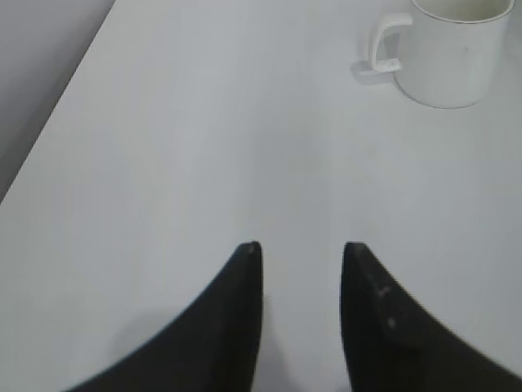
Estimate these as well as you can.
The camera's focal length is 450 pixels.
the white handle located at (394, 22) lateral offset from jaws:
Right 8 centimetres
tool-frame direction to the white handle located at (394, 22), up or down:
Up
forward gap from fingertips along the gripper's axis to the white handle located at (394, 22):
29 centimetres
